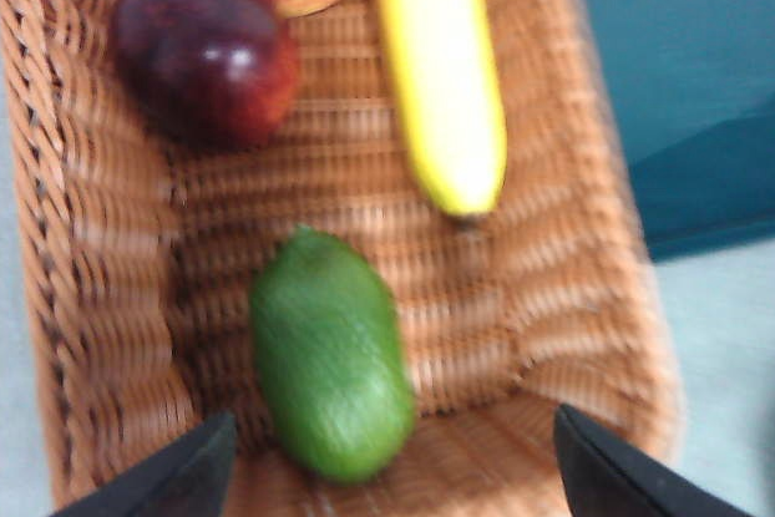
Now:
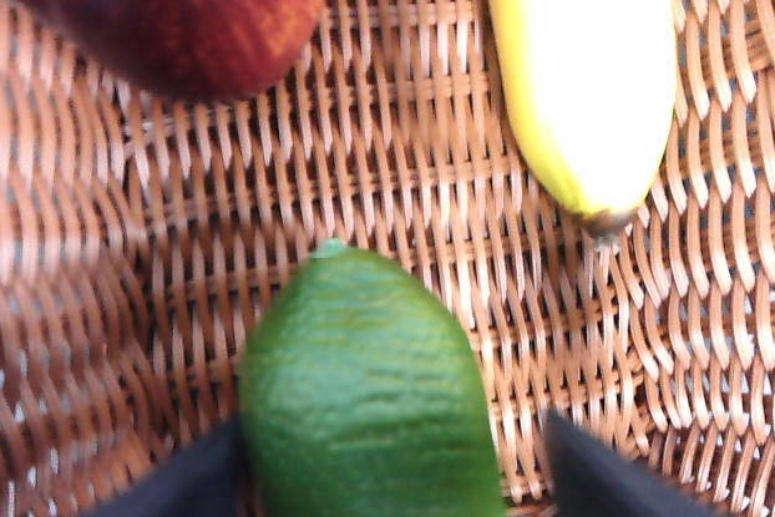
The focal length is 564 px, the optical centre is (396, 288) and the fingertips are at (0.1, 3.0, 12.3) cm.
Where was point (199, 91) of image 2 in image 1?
[225, 142]
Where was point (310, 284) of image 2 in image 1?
[294, 249]
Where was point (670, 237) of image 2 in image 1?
[518, 238]
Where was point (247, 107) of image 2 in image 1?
[248, 157]
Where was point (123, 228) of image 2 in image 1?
[170, 230]
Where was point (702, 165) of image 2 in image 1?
[529, 191]
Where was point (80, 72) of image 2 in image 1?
[148, 134]
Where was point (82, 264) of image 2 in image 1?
[147, 249]
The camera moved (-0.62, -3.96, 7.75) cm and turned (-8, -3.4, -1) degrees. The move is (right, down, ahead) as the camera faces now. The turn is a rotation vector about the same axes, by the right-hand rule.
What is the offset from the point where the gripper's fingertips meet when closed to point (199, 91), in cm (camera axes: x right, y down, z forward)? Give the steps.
Same point in image 1: (225, 142)
Lens distortion: small
Without the rotation = (225, 142) rotated by (8, 3.4, 1) degrees = (257, 55)
Shift in x = 257 - 199 = 58 px
Pixels from centre = 257 - 396 = -139 px
Depth = (focal length × move right - pixels from centre × move ahead) / shift = (564 × (-0.62) - (-139) × 7.75) / 58 = (-349.68 - (-1077.25)) / 58 = 727.57 / 58 = 12.5 cm
Right of the camera = (x - centre x) × depth / focal length = (199 - 396) × 12.5 / 564 = -4.4 cm
Down from the camera = (y - centre y) × depth / focal length = (91 - 288) × 12.5 / 564 = -4.4 cm
Offset = (right, down, depth) - fingertips = (-4.4, -4.4, 12.5) - (0.1, 3.0, 12.3) = (-4.5, -7.4, 0.2) cm
Between the fingers? no
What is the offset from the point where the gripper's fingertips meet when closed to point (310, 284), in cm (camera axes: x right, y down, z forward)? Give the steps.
Same point in image 1: (294, 249)
Lens distortion: small
Without the rotation = (294, 249) rotated by (8, 3.4, 1) degrees = (328, 168)
Shift in y = 168 - 284 = -116 px
Pixels from centre = 168 - 288 = -120 px
Depth = (focal length × move down - pixels from centre × move ahead) / shift = (564 × (-3.96) - (-120) × 7.75) / (-116) = (-2233.44 - (-930)) / (-116) = -1303.44 / (-116) = 11.2 cm
Right of the camera = (x - centre x) × depth / focal length = (310 - 396) × 11.2 / 564 = -1.7 cm
Down from the camera = (y - centre y) × depth / focal length = (284 - 288) × 11.2 / 564 = -0.1 cm
Offset = (right, down, depth) - fingertips = (-1.7, -0.1, 11.2) - (0.1, 3.0, 12.3) = (-1.8, -3.1, -1.1) cm
Between the fingers? no
